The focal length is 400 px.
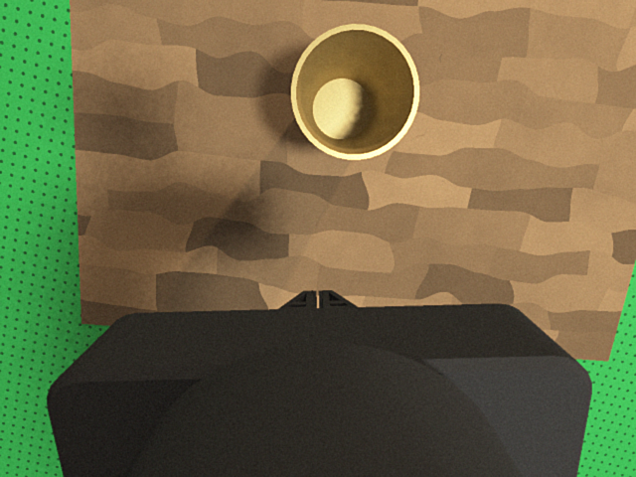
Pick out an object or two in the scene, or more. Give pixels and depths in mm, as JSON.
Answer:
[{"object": "cup", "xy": [355, 91], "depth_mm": 336}]

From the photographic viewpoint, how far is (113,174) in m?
0.349

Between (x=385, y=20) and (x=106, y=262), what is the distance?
1.051ft

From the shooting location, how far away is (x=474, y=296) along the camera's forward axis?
0.383m

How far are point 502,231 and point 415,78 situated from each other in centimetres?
19.0

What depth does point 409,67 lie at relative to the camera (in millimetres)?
243

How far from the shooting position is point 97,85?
333mm

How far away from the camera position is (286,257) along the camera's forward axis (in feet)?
1.213

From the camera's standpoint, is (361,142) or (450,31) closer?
(361,142)

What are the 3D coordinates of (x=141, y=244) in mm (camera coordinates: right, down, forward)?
(-159, 6, 363)

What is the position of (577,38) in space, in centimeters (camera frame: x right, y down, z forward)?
(21.7, -16.7, 33.6)

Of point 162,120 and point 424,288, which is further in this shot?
point 424,288

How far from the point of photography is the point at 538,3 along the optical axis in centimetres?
32.9

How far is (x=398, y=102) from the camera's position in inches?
10.74

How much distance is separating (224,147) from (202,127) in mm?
24

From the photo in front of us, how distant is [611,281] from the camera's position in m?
0.384

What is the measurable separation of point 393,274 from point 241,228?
0.146 meters
